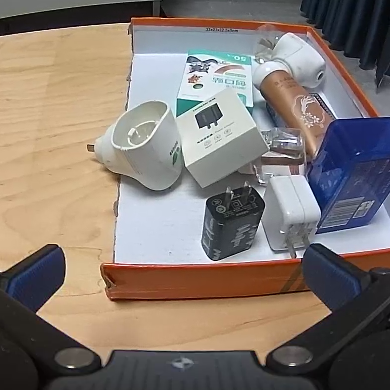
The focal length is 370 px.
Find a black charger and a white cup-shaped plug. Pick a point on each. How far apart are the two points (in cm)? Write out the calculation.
Black charger: pixel (232, 222), depth ≈ 21.7 cm
White cup-shaped plug: pixel (145, 147), depth ≈ 24.4 cm
Gap in the image plane ≈ 7.1 cm
Depth gap = 24.4 - 21.7 = 2.7 cm
Straight-line distance = √(gap in the image plane² + depth gap²) = √(7.1² + 2.7²) = 7.6 cm
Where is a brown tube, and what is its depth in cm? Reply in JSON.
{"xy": [293, 108], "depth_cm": 30.5}
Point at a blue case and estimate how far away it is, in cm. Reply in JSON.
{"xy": [360, 172], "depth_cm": 21.0}
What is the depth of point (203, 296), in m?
0.218
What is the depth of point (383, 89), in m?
1.185
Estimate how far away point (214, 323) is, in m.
0.211
